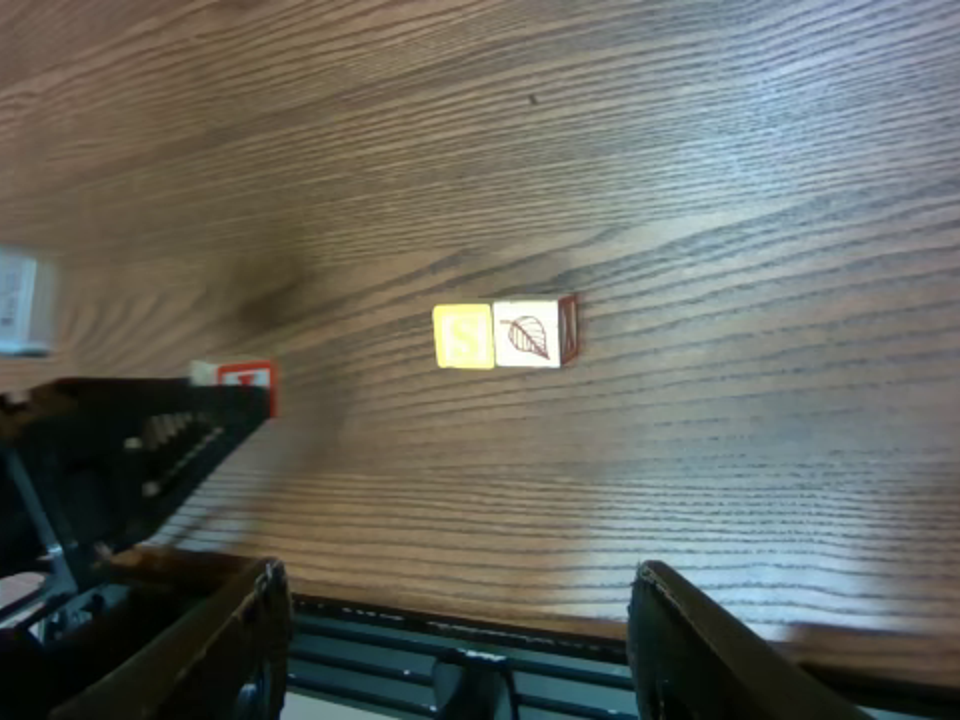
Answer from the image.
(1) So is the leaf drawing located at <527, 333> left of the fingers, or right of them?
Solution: My answer: right.
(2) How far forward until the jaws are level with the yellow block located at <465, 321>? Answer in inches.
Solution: Roughly 8.2 inches.
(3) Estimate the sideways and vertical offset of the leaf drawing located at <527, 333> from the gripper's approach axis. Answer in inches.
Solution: The gripper should go 1.2 inches right and 1.5 inches down.
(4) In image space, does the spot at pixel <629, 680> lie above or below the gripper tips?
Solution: The spot at pixel <629, 680> appears below the gripper tips in the camera image.
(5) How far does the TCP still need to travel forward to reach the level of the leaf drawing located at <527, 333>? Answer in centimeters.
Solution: Something like 19.4 centimeters.
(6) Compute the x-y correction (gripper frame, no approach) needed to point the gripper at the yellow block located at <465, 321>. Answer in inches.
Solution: You'd move 0.1 inches right and 1.5 inches down.
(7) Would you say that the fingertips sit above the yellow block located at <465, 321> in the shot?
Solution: No.
